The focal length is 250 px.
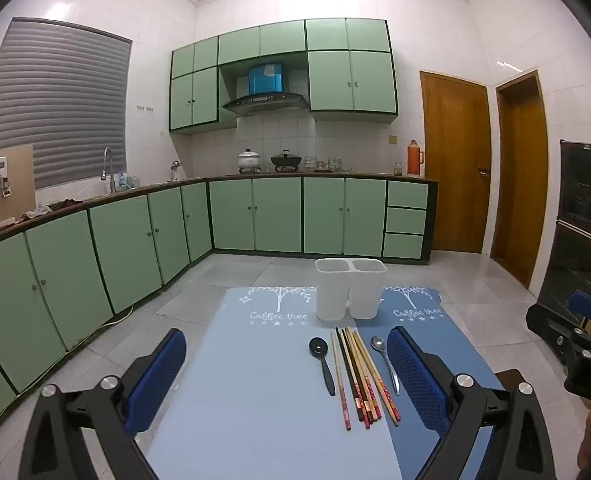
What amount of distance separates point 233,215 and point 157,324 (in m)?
1.327

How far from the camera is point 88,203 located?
3.399 ft

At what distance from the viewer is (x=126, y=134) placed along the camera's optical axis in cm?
175.3

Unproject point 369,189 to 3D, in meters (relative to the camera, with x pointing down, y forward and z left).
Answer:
(-0.430, 2.035, -0.629)

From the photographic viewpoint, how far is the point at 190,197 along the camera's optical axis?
6.726 ft

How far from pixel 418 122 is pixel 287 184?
1.581 meters

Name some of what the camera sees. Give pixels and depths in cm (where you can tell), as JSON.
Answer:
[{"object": "light blue mat", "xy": [246, 408], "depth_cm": 30.7}, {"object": "black spoon", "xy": [323, 363], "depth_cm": 39.7}, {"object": "metal spoon", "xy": [386, 361]}, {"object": "darker blue mat", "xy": [441, 330], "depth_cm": 46.7}, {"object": "white two-compartment utensil holder", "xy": [350, 290], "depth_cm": 52.3}]

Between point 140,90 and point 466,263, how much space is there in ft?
12.166

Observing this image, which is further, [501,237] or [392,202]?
[501,237]

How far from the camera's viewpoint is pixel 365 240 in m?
2.172

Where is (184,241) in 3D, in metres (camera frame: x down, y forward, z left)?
(0.001, 1.981, 0.940)

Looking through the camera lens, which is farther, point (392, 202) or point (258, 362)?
point (392, 202)

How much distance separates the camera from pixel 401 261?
2.154 meters

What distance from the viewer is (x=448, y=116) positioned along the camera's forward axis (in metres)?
2.114

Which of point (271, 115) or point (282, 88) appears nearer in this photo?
point (282, 88)

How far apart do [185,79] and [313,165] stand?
1.736 metres

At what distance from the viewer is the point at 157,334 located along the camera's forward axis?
1.197 metres

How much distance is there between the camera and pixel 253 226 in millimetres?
2358
